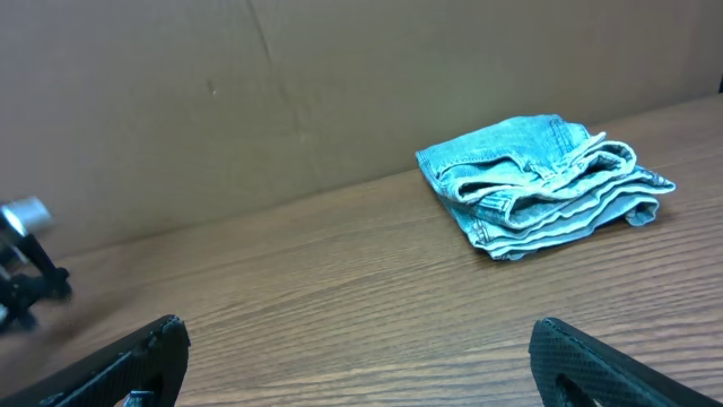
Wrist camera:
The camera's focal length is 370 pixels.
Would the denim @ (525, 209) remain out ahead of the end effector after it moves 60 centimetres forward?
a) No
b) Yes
a
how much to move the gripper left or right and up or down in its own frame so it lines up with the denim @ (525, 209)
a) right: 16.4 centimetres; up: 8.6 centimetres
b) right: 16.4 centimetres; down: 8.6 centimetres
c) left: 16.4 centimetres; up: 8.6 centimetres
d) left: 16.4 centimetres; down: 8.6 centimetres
b
